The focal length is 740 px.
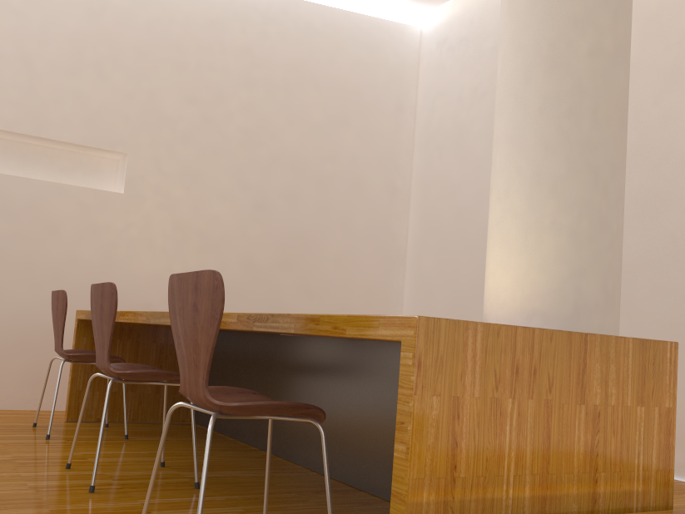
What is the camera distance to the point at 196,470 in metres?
2.57

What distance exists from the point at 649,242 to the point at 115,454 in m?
2.86

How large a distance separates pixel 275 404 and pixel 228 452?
1.84 metres

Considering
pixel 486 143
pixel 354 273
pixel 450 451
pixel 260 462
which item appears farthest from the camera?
pixel 354 273

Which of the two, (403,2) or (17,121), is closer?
(17,121)

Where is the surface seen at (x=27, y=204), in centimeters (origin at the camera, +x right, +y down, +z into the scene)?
(-189, -32, 444)

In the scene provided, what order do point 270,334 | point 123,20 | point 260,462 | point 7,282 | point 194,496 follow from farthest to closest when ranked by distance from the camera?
point 123,20
point 7,282
point 270,334
point 260,462
point 194,496

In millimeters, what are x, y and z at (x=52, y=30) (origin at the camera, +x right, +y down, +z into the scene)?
(-1789, -1396, 4569)

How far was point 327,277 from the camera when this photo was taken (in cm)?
545

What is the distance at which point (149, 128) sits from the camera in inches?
191

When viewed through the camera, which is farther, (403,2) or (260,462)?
(403,2)

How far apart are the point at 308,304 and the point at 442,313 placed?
97cm

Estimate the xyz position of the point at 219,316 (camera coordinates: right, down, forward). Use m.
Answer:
(-0.28, 0.13, 1.65)

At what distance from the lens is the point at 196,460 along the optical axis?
2.58 metres

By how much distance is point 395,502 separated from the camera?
1341mm

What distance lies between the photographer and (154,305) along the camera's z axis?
4.79m

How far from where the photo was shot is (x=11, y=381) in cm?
433

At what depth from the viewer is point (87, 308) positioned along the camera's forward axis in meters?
4.57

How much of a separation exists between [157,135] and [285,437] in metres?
2.44

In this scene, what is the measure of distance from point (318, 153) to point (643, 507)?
415 centimetres

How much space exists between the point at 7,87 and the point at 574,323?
12.1ft

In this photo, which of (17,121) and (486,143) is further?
(486,143)

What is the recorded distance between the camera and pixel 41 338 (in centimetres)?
442
